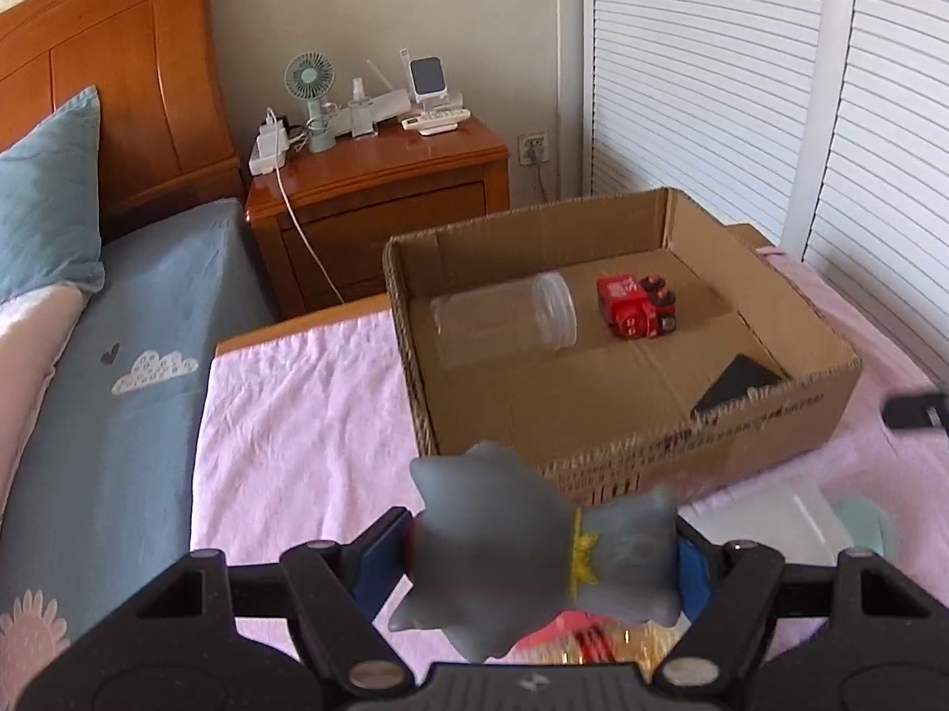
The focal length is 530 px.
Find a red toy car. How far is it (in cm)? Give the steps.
Position in the image: (637, 309)
Endpoints: (600, 309), (675, 303)
Size in pixels = √((675 − 600)² + (309 − 303)²) = 75 px
Physical size ≈ 5.3 cm
Distance from the camera = focal length × physical size / size in pixels = 530 × 5.3 / 75 = 37.5 cm
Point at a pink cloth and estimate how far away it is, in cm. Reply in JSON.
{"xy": [307, 448], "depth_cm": 33.6}
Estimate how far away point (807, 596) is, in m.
0.09
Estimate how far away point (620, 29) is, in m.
0.96
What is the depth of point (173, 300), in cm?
62.6
